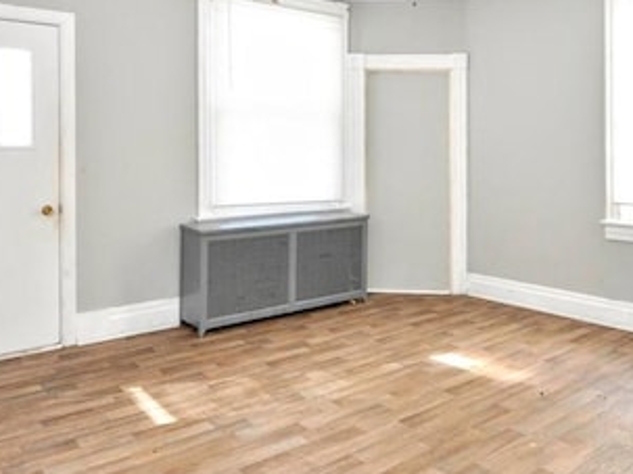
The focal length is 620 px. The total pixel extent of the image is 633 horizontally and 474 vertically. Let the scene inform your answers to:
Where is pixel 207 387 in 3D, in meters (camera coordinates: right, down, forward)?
(-0.57, 0.80, 3.62)

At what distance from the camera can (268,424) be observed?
311cm

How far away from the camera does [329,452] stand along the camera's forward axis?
282 cm

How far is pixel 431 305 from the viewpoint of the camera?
516cm

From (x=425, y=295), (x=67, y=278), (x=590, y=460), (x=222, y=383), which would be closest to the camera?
(x=590, y=460)

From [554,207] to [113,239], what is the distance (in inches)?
130

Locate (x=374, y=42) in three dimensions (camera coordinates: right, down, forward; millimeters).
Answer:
(536, -1765, 5392)

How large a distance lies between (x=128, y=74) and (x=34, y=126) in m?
0.71

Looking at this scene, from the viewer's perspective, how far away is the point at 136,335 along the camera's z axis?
464cm

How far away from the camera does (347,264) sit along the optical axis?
519 cm

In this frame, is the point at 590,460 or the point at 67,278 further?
the point at 67,278

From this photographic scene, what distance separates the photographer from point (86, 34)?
4.23 metres

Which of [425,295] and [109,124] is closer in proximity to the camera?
[109,124]

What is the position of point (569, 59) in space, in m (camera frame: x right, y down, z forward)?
(1.97, -1.38, 4.50)

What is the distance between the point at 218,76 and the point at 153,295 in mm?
1707

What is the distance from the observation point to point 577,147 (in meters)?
4.53

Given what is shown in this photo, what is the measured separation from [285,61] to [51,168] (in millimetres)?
1981

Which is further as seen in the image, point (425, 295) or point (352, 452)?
point (425, 295)

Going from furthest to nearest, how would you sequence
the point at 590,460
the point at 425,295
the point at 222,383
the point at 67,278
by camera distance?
the point at 425,295, the point at 67,278, the point at 222,383, the point at 590,460

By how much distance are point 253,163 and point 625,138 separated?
2872 millimetres

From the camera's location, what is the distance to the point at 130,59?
4.41m

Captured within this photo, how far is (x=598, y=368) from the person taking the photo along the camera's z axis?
364 cm

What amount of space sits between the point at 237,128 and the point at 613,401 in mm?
3296
